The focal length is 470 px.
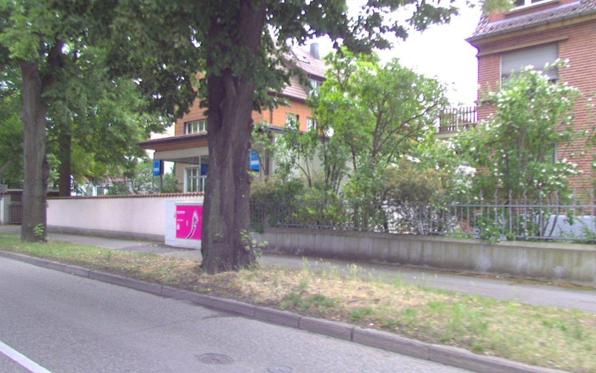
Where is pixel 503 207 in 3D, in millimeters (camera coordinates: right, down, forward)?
(4692, 467, 10526)

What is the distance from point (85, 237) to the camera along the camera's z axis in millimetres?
21022

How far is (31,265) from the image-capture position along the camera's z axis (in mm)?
12830

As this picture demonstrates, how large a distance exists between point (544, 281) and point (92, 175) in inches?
1250

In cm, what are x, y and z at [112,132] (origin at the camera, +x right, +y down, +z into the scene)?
(-948, -268, 2430)

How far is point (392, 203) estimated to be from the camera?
11.4 metres

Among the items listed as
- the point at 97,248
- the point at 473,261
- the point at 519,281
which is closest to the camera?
the point at 519,281

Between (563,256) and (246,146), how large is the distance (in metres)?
6.21

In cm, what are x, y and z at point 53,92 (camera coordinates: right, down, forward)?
(-815, -304, 1600)

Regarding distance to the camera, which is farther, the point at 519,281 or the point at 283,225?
the point at 283,225

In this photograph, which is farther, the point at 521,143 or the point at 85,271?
the point at 85,271

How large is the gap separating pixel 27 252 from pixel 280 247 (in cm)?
755

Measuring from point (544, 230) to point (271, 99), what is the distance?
6150mm

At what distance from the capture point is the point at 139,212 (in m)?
19.2

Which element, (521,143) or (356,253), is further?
(356,253)

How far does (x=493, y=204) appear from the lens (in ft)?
31.5

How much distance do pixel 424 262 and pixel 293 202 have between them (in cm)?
442

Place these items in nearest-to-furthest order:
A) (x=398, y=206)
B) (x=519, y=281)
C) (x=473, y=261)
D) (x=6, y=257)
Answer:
(x=519, y=281) → (x=473, y=261) → (x=398, y=206) → (x=6, y=257)

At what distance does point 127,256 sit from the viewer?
1328 cm

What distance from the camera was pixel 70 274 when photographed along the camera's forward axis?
1103 cm

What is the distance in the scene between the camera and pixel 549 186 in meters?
9.15

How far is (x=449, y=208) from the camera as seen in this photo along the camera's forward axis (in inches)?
489

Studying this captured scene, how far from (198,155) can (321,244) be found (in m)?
9.36
